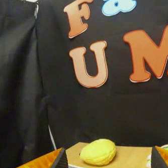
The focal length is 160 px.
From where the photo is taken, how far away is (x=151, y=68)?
82.7 centimetres

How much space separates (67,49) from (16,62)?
414 millimetres

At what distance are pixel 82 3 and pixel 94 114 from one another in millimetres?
943

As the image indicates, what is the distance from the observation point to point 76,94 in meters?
1.21

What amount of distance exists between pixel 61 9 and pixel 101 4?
16.40 inches

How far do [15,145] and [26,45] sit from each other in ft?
2.99

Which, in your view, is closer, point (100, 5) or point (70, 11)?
point (100, 5)

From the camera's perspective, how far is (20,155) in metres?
1.10

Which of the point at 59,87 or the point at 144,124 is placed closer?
the point at 144,124

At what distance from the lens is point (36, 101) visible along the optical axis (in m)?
1.25

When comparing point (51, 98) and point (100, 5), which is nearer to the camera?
point (100, 5)

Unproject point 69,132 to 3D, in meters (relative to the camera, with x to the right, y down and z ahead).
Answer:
(-0.129, 0.443, 1.284)

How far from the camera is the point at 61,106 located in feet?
4.23

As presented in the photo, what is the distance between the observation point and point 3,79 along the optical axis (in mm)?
1099

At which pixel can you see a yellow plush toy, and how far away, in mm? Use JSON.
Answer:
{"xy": [98, 152], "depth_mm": 681}

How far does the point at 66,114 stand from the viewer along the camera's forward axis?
1273 mm

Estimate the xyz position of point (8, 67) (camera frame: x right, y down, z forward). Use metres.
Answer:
(-0.570, -0.135, 1.147)

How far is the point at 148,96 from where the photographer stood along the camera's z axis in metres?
0.85
